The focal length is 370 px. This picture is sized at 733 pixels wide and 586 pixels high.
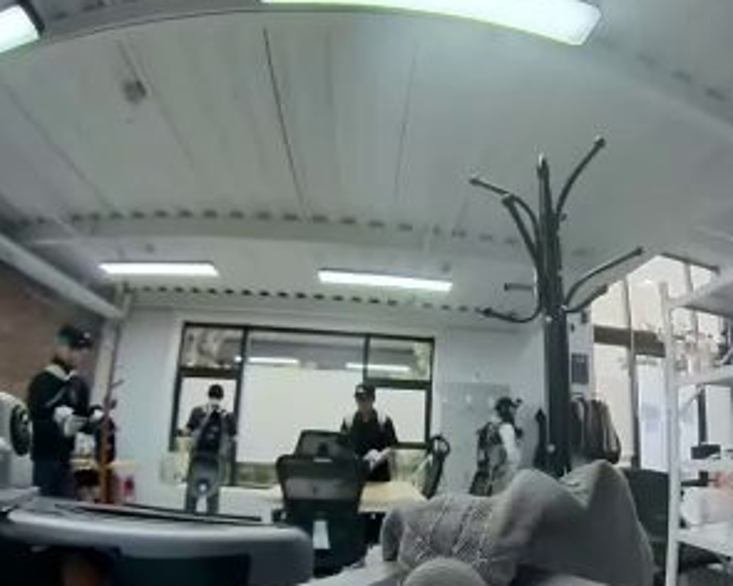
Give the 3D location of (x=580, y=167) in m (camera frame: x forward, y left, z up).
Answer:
(0.675, -0.408, 0.268)

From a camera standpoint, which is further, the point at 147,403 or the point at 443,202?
the point at 147,403

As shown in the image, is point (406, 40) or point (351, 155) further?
point (351, 155)

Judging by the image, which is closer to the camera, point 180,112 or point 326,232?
point 180,112

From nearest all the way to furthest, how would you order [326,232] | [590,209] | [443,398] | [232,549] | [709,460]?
[232,549]
[709,460]
[590,209]
[326,232]
[443,398]

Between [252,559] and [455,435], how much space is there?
4406 millimetres

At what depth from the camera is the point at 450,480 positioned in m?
3.840

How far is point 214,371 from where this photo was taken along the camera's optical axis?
4.612 meters

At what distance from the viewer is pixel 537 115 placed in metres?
1.898

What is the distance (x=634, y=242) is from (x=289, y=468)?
3.215 m

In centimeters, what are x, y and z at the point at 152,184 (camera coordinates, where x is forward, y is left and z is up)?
(290.2, 166.7, 88.0)

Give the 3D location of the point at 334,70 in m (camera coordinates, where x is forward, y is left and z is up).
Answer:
(1.897, 0.194, 1.138)

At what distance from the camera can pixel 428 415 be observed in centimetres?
429.6

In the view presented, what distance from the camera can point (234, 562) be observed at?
98 mm

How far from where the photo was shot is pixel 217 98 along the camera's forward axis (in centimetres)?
211.3

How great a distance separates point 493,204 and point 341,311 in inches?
100.20

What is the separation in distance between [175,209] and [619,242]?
149.40 inches

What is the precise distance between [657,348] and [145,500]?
23.454 ft

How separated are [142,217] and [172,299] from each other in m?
1.749

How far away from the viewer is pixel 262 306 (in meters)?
4.806

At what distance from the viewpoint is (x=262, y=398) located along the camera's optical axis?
176.98 inches

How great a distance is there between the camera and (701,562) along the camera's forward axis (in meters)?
1.112

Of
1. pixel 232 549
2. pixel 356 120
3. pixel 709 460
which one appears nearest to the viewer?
pixel 232 549
